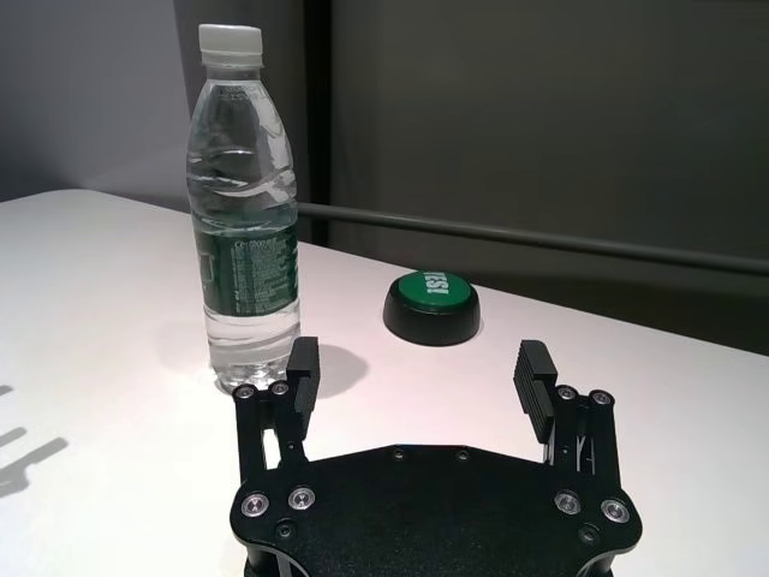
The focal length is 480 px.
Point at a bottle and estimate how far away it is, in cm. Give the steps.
Position in the image: (242, 183)
Edges: (191, 210), (295, 200)
Apparent size = √((295 - 191)² + (210 - 200)²) = 104 px
True size ≈ 5.7 cm
Depth = focal length · true size / apparent size = 480 · 5.7 / 104 = 26.3 cm
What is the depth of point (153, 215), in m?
0.611
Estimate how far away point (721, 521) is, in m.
0.252
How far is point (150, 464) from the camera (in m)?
0.265
